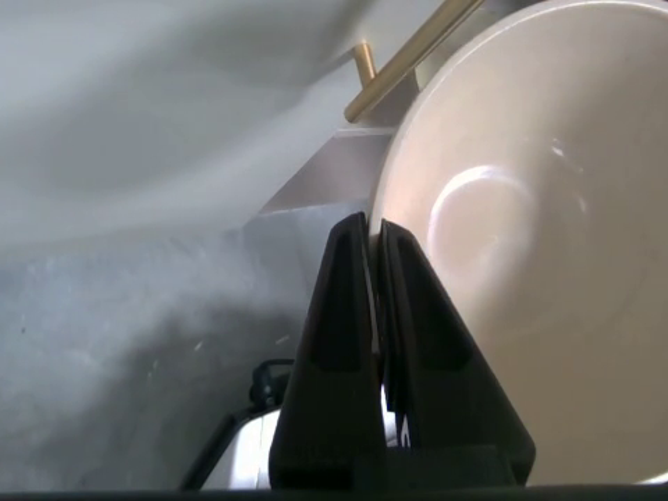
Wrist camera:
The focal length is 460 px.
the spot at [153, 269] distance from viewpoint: 29.3 inches.
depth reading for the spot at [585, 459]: 6.4 inches.
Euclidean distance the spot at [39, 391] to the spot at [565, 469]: 28.2 inches.
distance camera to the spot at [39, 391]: 25.7 inches.
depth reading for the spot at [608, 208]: 7.6 inches.
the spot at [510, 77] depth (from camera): 6.4 inches.
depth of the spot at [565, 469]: 6.3 inches.
